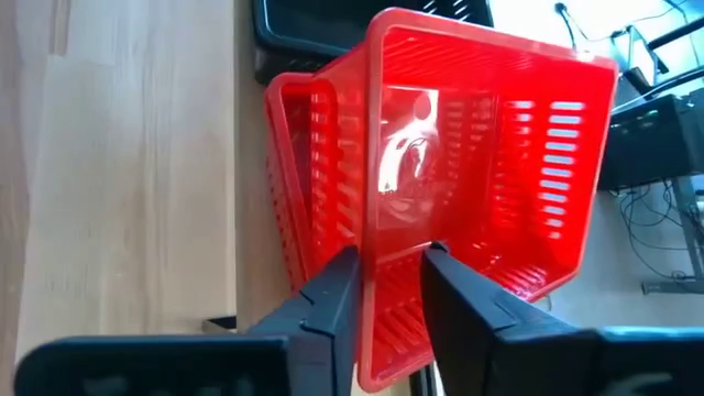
Looking through the camera, the black basket at pixel <309, 31> is about 23.4 centimetres away.
Per the wrist feed, pointing the jaws at the black basket at pixel <309, 31> needs a move up.
Measured against the claw, the black basket at pixel <309, 31> lies left.
